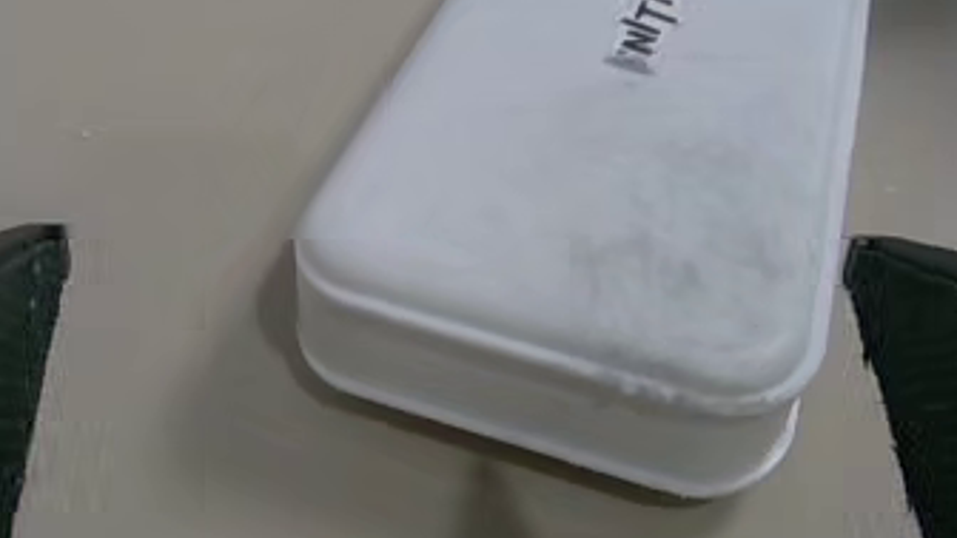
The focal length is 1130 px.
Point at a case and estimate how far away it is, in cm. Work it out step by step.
Position in the image: (616, 152)
Edges: (396, 72), (845, 213)
Size in pixels = √((845 - 396)² + (213 - 72)²) = 471 px
Physical size ≈ 8.4 cm
Distance from the camera = focal length × physical size / size in pixels = 1130 × 8.4 / 471 = 20.2 cm
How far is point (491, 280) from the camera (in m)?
0.168
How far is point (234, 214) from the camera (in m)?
0.215
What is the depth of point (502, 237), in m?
0.175
